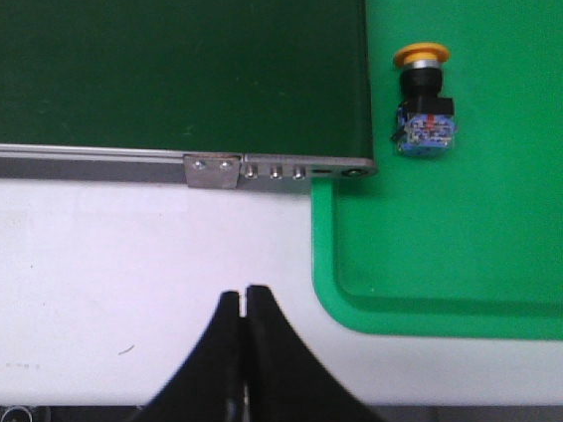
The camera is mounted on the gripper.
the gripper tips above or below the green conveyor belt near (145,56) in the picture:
below
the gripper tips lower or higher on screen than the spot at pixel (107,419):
higher
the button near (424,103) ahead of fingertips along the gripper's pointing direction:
23.8 cm
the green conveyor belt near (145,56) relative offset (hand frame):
6.1 cm left; 4.5 cm up; 20.0 cm forward
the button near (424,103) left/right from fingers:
11.9 cm right
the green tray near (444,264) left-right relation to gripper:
right
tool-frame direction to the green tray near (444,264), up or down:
down
